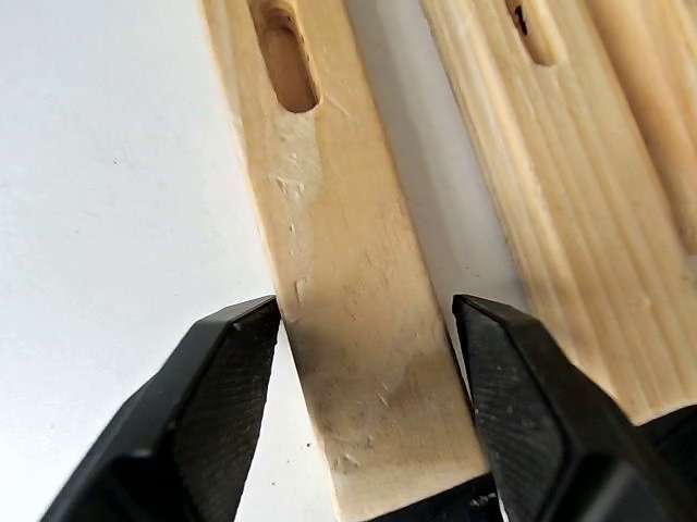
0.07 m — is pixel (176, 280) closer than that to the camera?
No

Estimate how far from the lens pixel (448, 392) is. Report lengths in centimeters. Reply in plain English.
The camera is separated from pixel (448, 392) by 8.5 cm.

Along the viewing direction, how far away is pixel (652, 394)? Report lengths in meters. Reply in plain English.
Pixel (652, 394) is at a depth of 0.100 m.

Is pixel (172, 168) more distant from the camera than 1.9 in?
Yes

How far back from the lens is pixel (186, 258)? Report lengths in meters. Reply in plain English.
Looking through the camera, pixel (186, 258) is about 0.108 m away.

